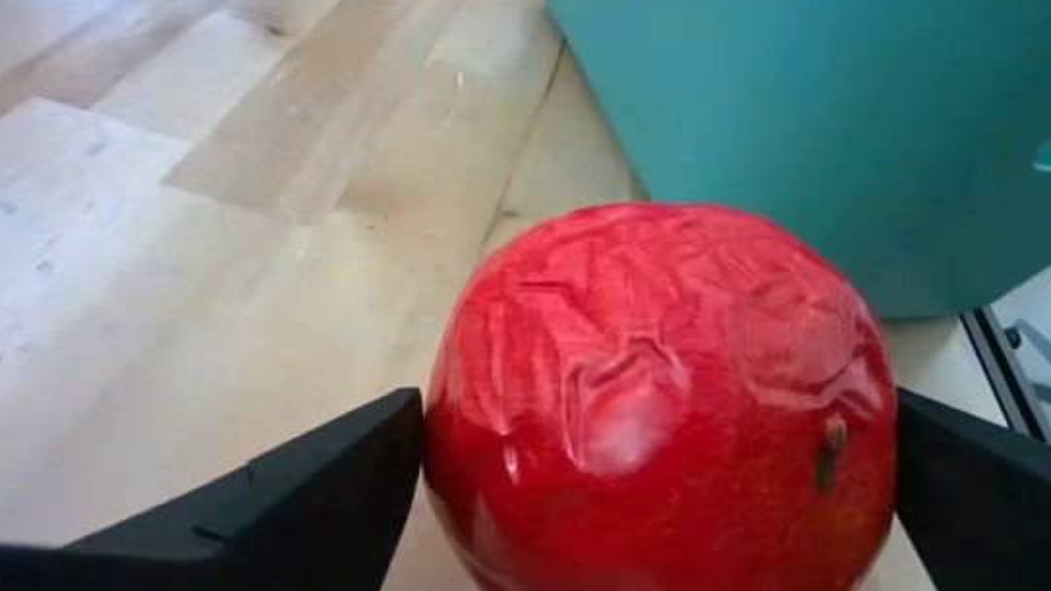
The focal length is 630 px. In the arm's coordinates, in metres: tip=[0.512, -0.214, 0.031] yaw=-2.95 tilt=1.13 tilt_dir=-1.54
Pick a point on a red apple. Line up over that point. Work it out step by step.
Red apple: pixel (661, 422)
Going straight down, the gripper lands at: (652, 410)
Gap right in the image ≈ -0.011 m
Gap up in the image ≈ -0.019 m
Image right, in the arm's axes = (cos(yaw), sin(yaw)) = (cos(-2.95), sin(-2.95)) = (-0.982, -0.190)
Image up, in the arm's axes = (-sin(yaw), cos(yaw)) = (0.190, -0.982)
Move = gap right × image right + gap up × image up = -0.011 × (-0.982, -0.190) + (-0.019) × (0.190, -0.982) = (0.007, 0.021) m
New position = tip + move = (0.512, -0.214) + (0.007, 0.021) = (0.519, -0.193) m
Length of the move = √(0.007² + 0.021²) = 0.022 m
Lined up before moving (within 0.02 m)? 0.022 ≥ 0.02, so no
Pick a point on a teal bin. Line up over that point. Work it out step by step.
Teal bin: pixel (880, 105)
Going straight down, the gripper lands at: (652, 410)
Gap right in the image ≈ 0.043 m
Gap up in the image ≈ 0.066 m
Image right, in the arm's axes = (cos(yaw), sin(yaw)) = (cos(-2.95), sin(-2.95)) = (-0.982, -0.190)
Image up, in the arm's axes = (-sin(yaw), cos(yaw)) = (0.190, -0.982)
Move = gap right × image right + gap up × image up = 0.043 × (-0.982, -0.190) + 0.066 × (0.190, -0.982) = (-0.030, -0.073) m
New position = tip + move = (0.512, -0.214) + (-0.030, -0.073) = (0.482, -0.287) m
Length of the move = √((-0.030)² + (-0.073)²) = 0.079 m
Lined up before moving (within 0.02 m)? 0.079 ≥ 0.02, so no
